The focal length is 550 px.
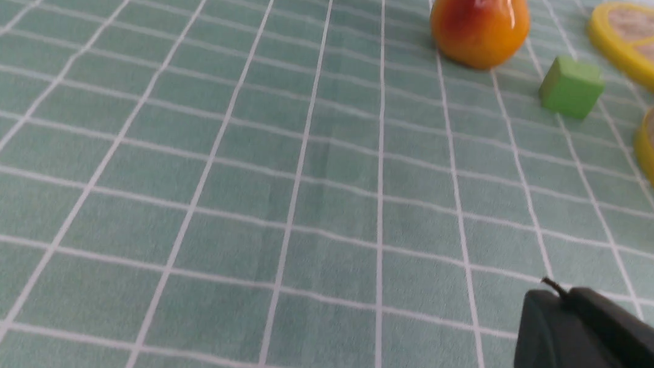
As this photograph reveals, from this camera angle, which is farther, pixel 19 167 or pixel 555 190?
pixel 555 190

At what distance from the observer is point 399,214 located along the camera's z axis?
0.314 meters

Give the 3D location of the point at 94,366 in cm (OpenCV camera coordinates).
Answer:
(-8.7, 6.9, 21.0)

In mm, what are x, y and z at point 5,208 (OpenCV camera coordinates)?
(-144, 11, 255)

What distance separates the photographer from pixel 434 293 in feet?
0.906

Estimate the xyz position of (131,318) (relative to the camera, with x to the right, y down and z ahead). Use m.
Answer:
(-0.080, 0.055, 0.229)

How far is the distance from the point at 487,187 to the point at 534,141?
0.263ft

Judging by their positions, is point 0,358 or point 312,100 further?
point 312,100

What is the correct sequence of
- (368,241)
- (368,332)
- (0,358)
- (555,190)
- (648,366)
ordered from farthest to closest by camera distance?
(555,190)
(368,241)
(368,332)
(0,358)
(648,366)

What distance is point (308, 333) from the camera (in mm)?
242

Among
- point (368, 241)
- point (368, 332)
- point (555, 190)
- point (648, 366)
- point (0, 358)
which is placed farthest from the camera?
point (555, 190)

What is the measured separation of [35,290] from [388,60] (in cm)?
30.8

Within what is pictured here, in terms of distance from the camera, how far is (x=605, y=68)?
54.4 centimetres

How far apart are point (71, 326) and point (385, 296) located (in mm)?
137

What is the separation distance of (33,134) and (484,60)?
0.321 m

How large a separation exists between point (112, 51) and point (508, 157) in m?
0.273

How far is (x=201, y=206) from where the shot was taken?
283 millimetres

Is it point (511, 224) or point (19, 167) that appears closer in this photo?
point (19, 167)

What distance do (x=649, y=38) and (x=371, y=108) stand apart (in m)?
0.364

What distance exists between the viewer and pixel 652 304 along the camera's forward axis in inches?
12.09

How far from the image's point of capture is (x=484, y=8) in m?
0.413

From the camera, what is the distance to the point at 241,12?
1.468ft

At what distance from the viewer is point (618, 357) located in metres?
0.089
